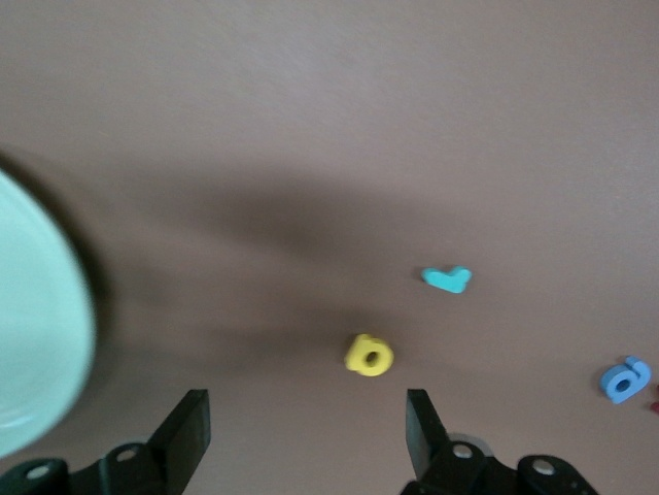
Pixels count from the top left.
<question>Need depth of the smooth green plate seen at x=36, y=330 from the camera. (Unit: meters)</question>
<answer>The camera sees the smooth green plate seen at x=36, y=330 at a depth of 0.229 m.</answer>
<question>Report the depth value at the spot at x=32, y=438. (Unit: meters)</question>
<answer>Judging by eye, the spot at x=32, y=438 is 0.224 m from the camera.</answer>
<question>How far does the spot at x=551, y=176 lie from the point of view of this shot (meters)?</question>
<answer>From the viewpoint of this photo, the spot at x=551, y=176 is 0.237 m away.</answer>
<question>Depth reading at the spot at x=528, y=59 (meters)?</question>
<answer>The depth of the spot at x=528, y=59 is 0.216 m.</answer>
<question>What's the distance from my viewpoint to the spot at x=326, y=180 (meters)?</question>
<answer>The depth at the spot at x=326, y=180 is 0.226 m.</answer>
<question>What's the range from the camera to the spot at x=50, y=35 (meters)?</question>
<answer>Measured from the camera, the spot at x=50, y=35 is 0.194 m away.</answer>
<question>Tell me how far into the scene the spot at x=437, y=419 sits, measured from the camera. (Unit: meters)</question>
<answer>The depth at the spot at x=437, y=419 is 0.129 m.</answer>
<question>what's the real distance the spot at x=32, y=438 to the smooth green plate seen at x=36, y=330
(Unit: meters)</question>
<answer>From the spot at x=32, y=438 to the smooth green plate seen at x=36, y=330 it is 0.060 m.</answer>
